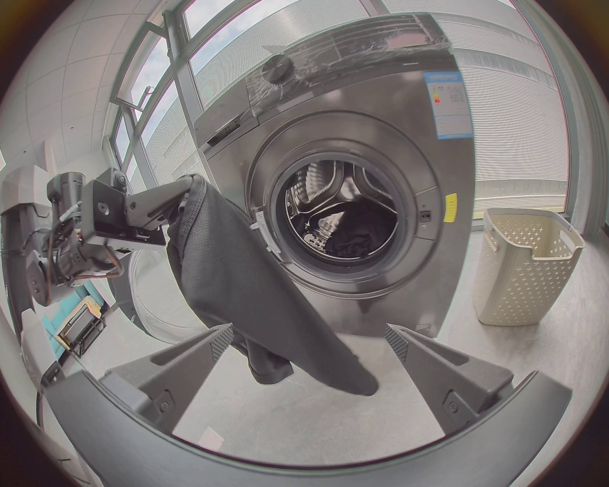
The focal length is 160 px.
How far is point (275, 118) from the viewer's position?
0.266m

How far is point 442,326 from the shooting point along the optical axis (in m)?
0.377

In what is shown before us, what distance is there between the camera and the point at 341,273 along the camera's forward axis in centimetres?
42.7

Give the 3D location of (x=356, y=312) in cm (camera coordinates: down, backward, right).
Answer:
(21.8, -47.6, 16.1)

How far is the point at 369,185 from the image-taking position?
0.530m

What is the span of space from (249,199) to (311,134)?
0.226 metres

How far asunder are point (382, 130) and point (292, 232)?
34.3cm

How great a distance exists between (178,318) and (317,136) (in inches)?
61.14

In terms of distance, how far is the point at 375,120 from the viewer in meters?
0.214

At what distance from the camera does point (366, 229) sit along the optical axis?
44.2cm

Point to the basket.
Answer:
(527, 266)

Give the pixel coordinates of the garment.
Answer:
[254,285]

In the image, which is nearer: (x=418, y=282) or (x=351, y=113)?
(x=351, y=113)

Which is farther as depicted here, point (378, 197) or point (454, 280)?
point (378, 197)

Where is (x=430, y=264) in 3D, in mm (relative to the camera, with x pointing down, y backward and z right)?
(49, -303, 272)

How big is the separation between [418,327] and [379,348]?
15.5 centimetres

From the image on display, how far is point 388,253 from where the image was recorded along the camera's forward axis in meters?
0.339

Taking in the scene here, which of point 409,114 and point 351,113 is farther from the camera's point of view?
point 351,113

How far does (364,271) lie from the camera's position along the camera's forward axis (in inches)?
15.36
